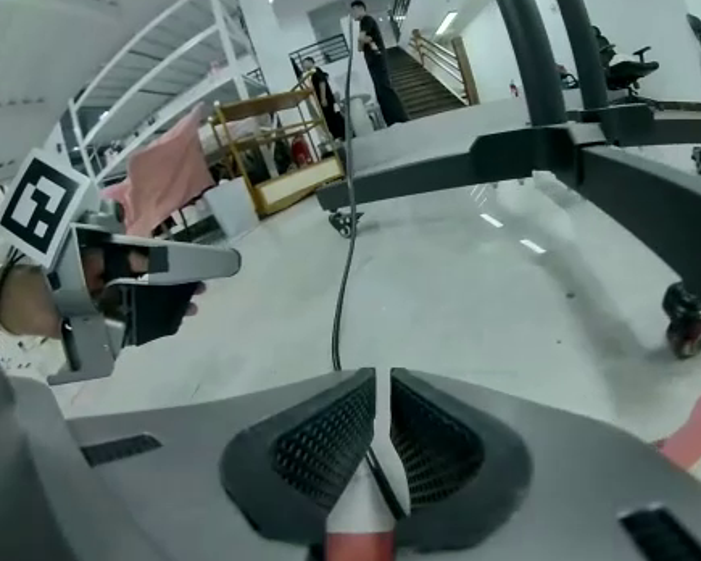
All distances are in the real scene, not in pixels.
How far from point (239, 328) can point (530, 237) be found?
17.18 inches

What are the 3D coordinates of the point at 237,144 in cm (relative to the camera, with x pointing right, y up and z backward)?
(-63.2, 71.8, -115.8)

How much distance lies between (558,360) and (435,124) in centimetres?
227.2

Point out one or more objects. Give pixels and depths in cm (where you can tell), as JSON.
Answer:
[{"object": "stand", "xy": [558, 152], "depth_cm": 19.6}, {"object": "cable", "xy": [340, 302]}]

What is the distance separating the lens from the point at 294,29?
392.4cm

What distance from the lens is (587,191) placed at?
0.155 m

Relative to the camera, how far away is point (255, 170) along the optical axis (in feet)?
5.422

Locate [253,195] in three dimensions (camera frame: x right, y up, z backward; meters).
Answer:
(-0.552, 0.462, -1.288)

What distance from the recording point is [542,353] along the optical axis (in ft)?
0.496

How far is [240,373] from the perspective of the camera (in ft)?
0.876

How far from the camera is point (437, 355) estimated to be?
0.196 meters

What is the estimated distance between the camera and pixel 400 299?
0.281m

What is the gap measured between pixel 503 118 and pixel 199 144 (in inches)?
96.70

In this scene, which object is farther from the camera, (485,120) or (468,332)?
(485,120)

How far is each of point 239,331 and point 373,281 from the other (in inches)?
8.18

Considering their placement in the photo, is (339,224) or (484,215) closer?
(484,215)

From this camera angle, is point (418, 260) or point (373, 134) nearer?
point (418, 260)

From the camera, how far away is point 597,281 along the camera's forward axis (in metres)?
0.169
